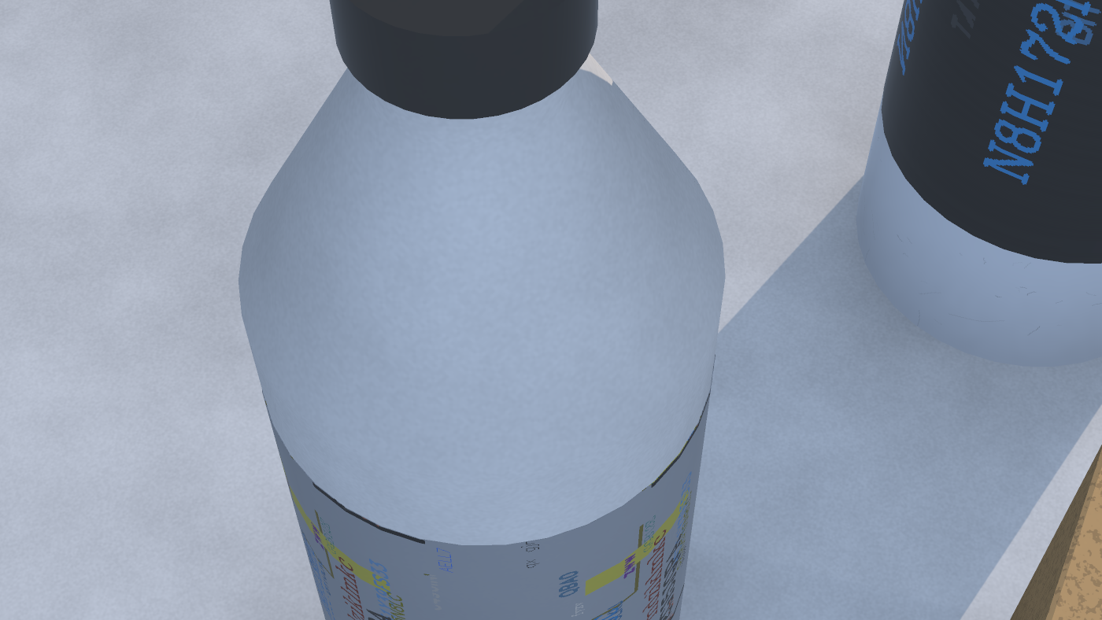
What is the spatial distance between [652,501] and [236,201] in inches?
7.98

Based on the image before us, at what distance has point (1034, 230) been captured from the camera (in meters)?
0.35

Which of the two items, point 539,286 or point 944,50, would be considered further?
point 944,50

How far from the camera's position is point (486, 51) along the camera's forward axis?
0.18 meters

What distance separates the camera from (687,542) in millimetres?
281

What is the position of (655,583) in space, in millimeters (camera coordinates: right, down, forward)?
(16, 43, 269)

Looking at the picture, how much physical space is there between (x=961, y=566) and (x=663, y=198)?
0.568 ft

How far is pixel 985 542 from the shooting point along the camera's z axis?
362 mm

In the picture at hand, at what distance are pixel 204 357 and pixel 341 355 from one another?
185mm

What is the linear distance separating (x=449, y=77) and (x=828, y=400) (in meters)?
0.22

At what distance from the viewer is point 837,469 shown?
372 millimetres

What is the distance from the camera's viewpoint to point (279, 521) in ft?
1.20

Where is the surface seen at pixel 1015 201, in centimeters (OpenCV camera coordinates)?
(9.3, -2.2, 34.3)

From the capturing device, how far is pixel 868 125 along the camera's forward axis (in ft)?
1.40

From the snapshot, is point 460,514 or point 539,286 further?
point 460,514

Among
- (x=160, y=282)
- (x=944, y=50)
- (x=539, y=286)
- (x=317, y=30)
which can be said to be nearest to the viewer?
(x=539, y=286)

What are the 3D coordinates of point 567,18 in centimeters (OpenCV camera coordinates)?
(0.2, -3.1, 18.1)

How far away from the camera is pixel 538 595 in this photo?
24.6 cm

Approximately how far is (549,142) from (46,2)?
295mm

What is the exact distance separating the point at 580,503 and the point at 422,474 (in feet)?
0.08

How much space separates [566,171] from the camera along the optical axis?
20.0 cm

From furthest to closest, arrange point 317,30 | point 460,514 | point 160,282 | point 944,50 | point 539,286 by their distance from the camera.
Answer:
point 317,30 > point 160,282 > point 944,50 > point 460,514 > point 539,286

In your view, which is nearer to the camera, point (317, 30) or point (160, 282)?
point (160, 282)
